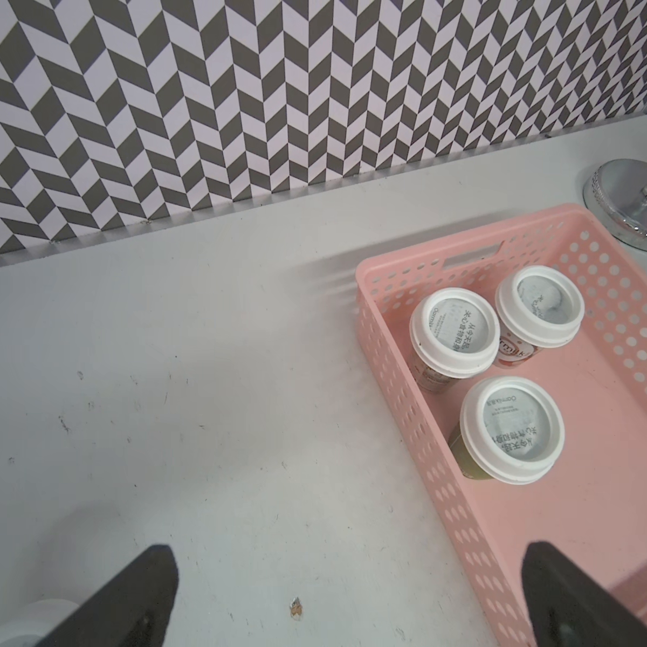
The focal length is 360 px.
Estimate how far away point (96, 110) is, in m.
0.326
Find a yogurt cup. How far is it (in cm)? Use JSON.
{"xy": [539, 302], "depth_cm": 32.5}
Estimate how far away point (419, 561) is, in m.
0.280
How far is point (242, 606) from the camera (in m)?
0.257
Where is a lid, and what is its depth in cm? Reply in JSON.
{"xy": [453, 327], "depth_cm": 29.9}
